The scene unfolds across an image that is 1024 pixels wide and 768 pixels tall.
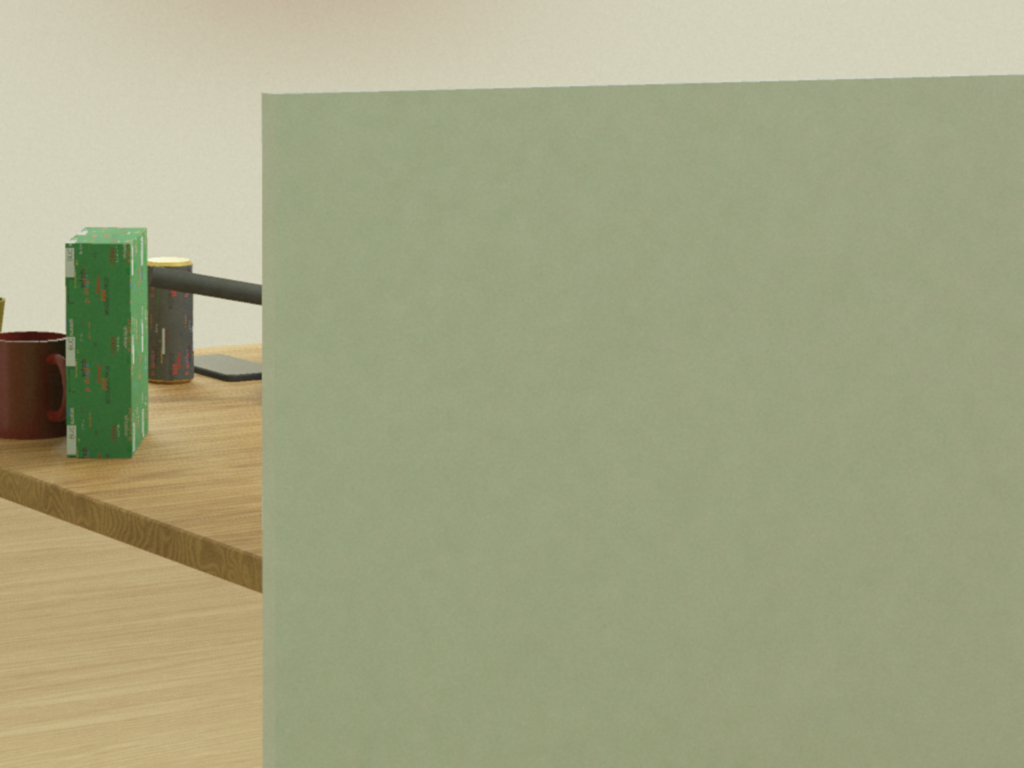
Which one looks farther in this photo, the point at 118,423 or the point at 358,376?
the point at 118,423

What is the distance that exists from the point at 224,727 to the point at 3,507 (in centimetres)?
194.1

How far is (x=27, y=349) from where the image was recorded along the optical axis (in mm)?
2969

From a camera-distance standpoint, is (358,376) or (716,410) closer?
(358,376)

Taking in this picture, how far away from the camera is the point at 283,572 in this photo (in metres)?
2.413

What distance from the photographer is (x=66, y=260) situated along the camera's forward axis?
2.855 metres

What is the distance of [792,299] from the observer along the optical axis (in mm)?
2674

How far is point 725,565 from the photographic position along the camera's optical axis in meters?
2.669

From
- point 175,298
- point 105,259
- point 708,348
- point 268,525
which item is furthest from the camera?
point 175,298

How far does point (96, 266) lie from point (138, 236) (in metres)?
0.082

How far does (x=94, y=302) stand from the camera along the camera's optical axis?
286.1 centimetres

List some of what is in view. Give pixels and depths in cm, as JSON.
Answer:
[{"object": "box", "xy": [106, 342], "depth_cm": 286.7}, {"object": "mug", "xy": [33, 385], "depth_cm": 297.5}]

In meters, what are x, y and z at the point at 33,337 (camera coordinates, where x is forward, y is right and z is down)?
(3.046, -0.474, -0.046)

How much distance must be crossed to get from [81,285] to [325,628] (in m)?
0.564

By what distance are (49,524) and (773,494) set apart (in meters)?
4.048

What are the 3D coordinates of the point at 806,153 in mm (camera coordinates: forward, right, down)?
(2661, 255, -199)

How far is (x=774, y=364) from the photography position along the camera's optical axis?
267.1 centimetres

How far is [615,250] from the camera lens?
2558 mm
